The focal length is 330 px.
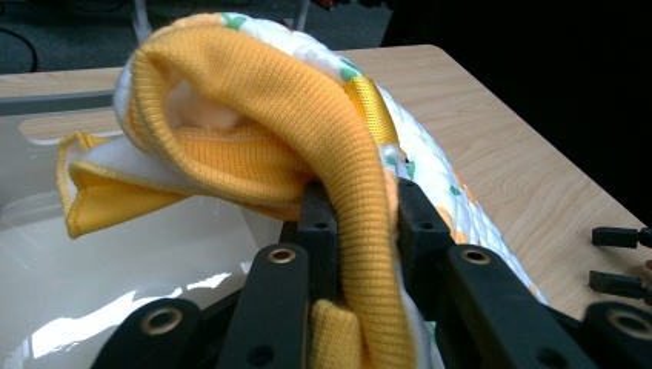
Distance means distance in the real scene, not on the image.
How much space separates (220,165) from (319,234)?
0.04 meters

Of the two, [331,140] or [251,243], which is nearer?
[331,140]

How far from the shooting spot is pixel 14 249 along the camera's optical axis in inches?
8.86

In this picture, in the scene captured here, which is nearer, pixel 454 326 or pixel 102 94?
pixel 454 326

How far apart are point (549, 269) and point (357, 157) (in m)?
0.37

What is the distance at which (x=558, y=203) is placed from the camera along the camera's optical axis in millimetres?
430

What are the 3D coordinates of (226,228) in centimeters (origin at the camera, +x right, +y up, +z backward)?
(-8.3, -3.6, -28.0)

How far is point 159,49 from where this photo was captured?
0.08 metres

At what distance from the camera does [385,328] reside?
0.07 m

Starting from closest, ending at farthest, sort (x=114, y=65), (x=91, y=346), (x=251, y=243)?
1. (x=91, y=346)
2. (x=251, y=243)
3. (x=114, y=65)

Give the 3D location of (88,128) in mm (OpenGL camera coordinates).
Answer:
(-168, 40, -234)

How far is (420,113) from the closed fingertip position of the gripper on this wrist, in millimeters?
398

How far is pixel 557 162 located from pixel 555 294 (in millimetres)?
241

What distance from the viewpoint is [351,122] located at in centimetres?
8.0

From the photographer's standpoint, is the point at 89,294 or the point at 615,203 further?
the point at 615,203

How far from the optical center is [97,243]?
0.24 m

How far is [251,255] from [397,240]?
0.21 m

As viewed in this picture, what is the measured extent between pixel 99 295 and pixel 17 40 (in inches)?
61.16

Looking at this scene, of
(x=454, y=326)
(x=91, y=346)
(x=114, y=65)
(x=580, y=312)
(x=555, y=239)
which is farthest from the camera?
(x=114, y=65)

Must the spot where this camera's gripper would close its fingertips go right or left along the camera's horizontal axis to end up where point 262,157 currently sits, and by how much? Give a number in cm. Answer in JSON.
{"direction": "left", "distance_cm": 2.8}

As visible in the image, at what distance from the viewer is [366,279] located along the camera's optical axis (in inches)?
2.98

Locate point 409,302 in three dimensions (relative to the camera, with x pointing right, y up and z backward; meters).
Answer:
(0.019, -0.026, -0.075)

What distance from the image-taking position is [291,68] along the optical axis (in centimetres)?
7.9

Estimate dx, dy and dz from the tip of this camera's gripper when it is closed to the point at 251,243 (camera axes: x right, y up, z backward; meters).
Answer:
(-0.072, -0.041, -0.164)

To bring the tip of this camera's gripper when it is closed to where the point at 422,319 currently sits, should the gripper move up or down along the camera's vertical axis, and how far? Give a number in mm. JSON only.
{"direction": "down", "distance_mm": 23}

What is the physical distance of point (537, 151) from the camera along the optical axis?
0.49 m

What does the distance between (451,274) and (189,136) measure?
73 millimetres
